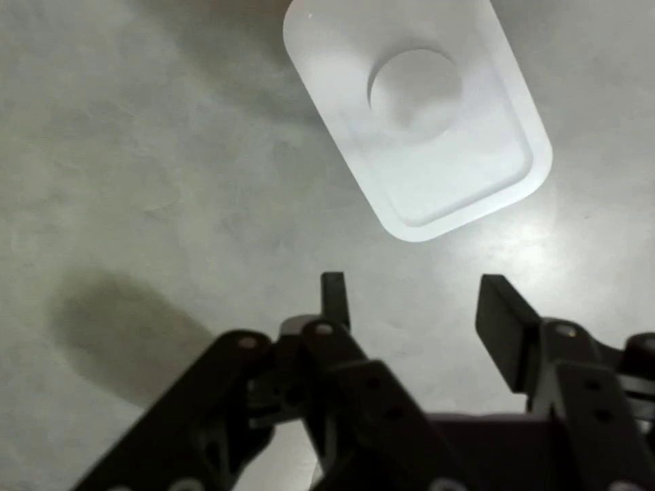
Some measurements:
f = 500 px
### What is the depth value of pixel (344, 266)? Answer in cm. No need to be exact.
Approximately 36 centimeters.

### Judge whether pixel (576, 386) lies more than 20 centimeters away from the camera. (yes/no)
No.

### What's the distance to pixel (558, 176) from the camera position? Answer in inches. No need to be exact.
Approximately 12 inches.

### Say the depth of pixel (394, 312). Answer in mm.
Approximately 369 millimeters.

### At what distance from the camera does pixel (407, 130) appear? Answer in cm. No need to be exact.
Approximately 31 centimeters.

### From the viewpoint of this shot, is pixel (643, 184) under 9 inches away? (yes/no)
No.

